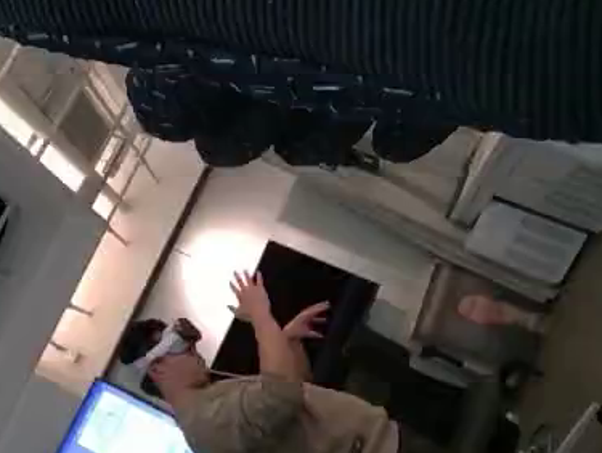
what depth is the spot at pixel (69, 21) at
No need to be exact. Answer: 83 mm
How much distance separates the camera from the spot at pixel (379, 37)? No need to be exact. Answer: 71 mm
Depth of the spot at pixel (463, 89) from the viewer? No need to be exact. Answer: 72 mm
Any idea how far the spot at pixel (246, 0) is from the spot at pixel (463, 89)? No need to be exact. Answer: 26 mm
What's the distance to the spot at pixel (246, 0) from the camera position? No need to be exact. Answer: 73 mm
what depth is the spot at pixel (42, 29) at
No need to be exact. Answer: 85 mm
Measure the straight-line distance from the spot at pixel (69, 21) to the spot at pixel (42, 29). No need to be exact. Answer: 5 mm
